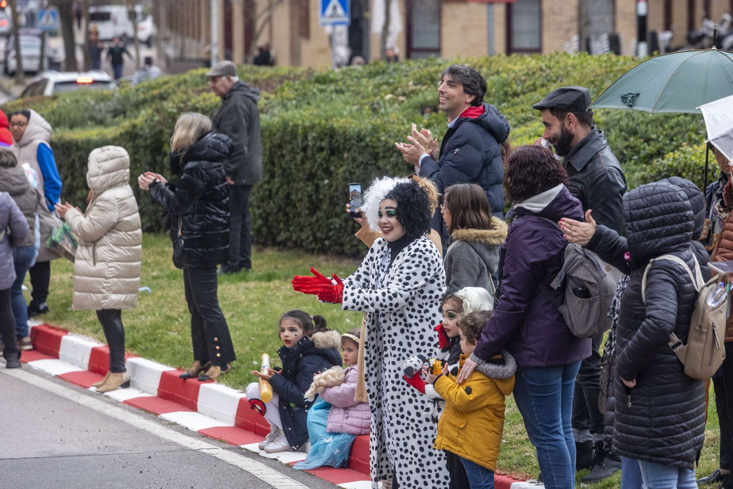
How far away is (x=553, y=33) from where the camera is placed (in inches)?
2299

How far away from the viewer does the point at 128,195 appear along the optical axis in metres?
15.1

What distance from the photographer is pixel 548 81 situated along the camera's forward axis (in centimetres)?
2309

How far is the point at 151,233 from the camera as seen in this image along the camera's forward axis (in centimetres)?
2812

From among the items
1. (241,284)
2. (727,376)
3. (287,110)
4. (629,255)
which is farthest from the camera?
(287,110)

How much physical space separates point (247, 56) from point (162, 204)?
2228 inches

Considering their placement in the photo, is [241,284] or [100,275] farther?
[241,284]

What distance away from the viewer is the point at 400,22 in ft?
181

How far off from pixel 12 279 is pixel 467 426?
8242 mm

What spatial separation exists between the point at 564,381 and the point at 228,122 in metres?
11.7

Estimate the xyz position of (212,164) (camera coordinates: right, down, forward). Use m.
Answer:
(-1.12, -0.58, 14.01)

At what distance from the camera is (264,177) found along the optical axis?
79.0ft

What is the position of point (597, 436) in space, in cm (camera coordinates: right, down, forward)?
(127, 106, 1059)

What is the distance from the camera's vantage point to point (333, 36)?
34138mm

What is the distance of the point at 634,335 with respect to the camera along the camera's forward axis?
7498 mm

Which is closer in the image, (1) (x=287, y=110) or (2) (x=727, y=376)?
(2) (x=727, y=376)

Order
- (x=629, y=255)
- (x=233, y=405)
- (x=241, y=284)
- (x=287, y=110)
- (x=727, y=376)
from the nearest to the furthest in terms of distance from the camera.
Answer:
1. (x=629, y=255)
2. (x=727, y=376)
3. (x=233, y=405)
4. (x=241, y=284)
5. (x=287, y=110)

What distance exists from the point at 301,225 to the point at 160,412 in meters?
9.23

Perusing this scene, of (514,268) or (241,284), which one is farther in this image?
(241,284)

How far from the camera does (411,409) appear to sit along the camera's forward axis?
969 centimetres

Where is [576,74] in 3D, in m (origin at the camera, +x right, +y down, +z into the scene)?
(2.44, -1.98, 22.41)

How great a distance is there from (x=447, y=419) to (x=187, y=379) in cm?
589

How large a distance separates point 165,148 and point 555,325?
61.1ft
